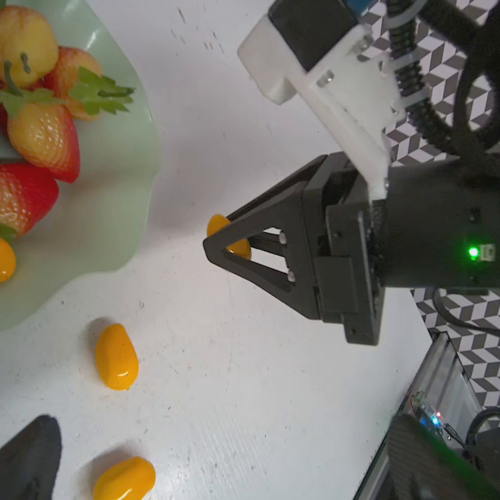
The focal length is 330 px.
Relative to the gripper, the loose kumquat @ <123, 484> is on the left.
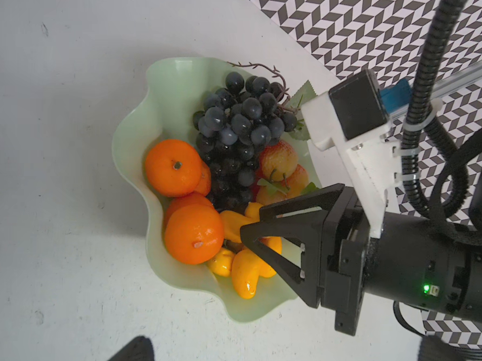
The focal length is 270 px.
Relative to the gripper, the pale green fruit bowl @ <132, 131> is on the left.
